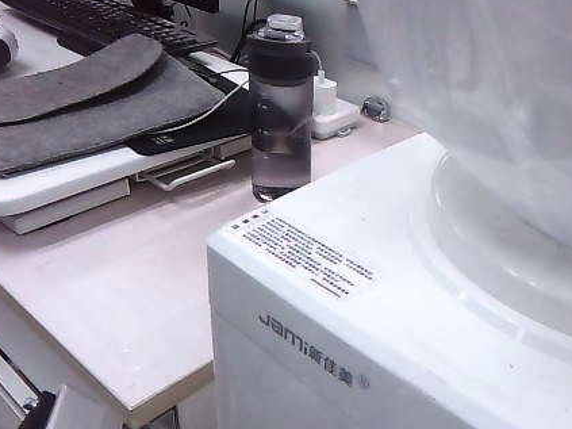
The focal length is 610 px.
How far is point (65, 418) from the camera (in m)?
0.26
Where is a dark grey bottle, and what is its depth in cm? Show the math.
Position in the image: (279, 110)
Opposite edges: (252, 107), (313, 107)
Apparent span = 313 - 252 = 61 px
Real span ≈ 6.6 cm
Distance from the camera = focal length × real span / apparent span = 610 × 6.6 / 61 = 66.0 cm
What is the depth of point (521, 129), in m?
0.20
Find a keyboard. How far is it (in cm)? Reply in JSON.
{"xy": [93, 16], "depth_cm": 97.4}
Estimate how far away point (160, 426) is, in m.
0.51
